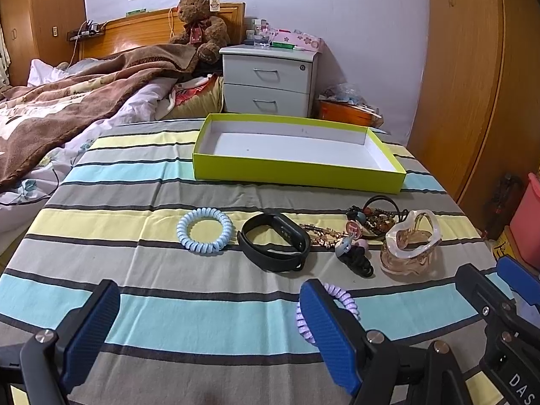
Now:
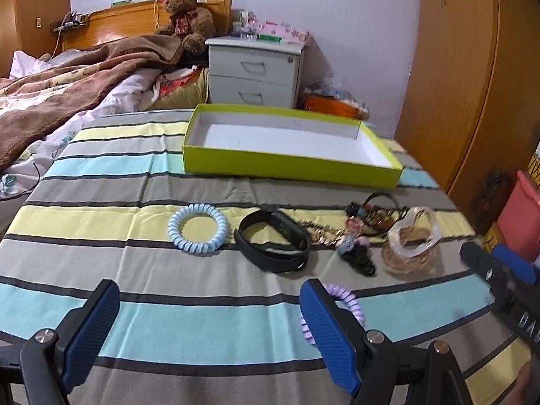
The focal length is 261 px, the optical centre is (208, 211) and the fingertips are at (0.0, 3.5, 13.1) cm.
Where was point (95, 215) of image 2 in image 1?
[110, 218]
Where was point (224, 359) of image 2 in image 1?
[222, 350]
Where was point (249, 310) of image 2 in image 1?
[248, 306]
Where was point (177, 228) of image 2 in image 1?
[185, 230]
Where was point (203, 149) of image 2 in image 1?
[212, 157]
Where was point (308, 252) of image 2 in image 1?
[307, 253]
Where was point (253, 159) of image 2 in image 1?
[260, 165]
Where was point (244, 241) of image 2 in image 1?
[246, 243]
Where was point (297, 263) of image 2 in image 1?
[296, 263]
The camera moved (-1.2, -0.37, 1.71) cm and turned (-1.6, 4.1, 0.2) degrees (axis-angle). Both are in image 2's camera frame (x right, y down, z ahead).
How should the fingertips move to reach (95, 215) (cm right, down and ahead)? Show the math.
Same point in image 1: (110, 218)
Lens distortion: small
Without the rotation = (110, 218) rotated by (1.6, -4.1, -0.2) degrees = (88, 211)
Disparity in x = 88 − 95 = -7 px, too small to triangulate
Estimated depth ≈ 24.2 cm
Right of the camera ≈ -11.2 cm
Down from the camera ≈ 0.4 cm
Offset = (right, down, depth) − fingertips = (-11.2, 0.4, 24.2) − (0.0, 3.5, 13.1) = (-11.2, -3.1, 11.1) cm
Between the fingers? no
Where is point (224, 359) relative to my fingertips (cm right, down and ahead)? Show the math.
Same point in image 1: (222, 350)
Lens distortion: large, but it has little effect on this depth
Without the rotation = (222, 350) rotated by (1.6, -4.1, -0.2) degrees = (204, 341)
Disparity in x = 204 − 224 = -20 px
Pixels from centre = 204 − 208 = -4 px
Depth = (focal length × move right − pixels from centre × move ahead) ÷ disparity = (261 × (-1.2) − (-4) × 1.71) ÷ (-20) = (-313.2 − (-6.84)) ÷ (-20) = -306.36 ÷ (-20) = 15.3 cm
Right of the camera ≈ 1.0 cm
Down from the camera ≈ 9.8 cm
Offset = (right, down, depth) − fingertips = (1.0, 9.8, 15.3) − (0.0, 3.5, 13.1) = (1.0, 6.3, 2.2) cm
Between the fingers? no
